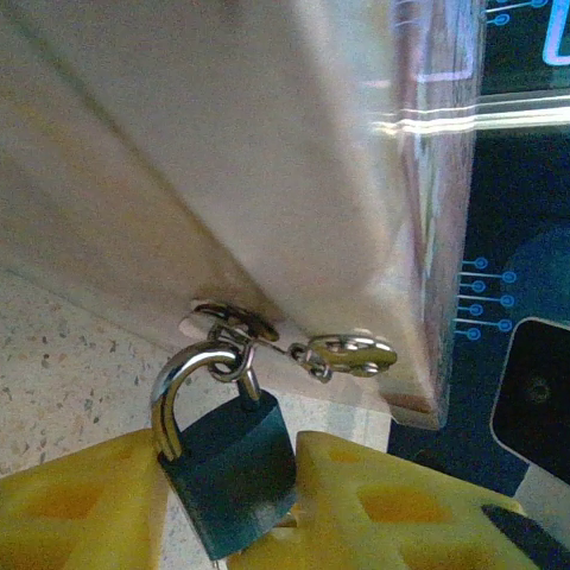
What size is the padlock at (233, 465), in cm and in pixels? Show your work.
Real size ≈ 3.9 cm
Endpoints: (181, 351), (264, 533)
Size in pixels = √((264 − 181)² + (533 − 351)²) = 200 px
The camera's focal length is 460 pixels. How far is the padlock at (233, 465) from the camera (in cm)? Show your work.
Depth = focal length × real size ÷ size in pixels = 460 × 3.9 ÷ 200 = 9.0 cm
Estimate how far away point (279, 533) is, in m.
0.10
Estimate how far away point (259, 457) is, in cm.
8.6
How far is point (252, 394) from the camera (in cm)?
8.9
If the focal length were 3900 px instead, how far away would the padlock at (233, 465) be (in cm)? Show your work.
Depth = focal length × real size ÷ size in pixels = 3900 × 3.9 ÷ 200 = 76.0 cm
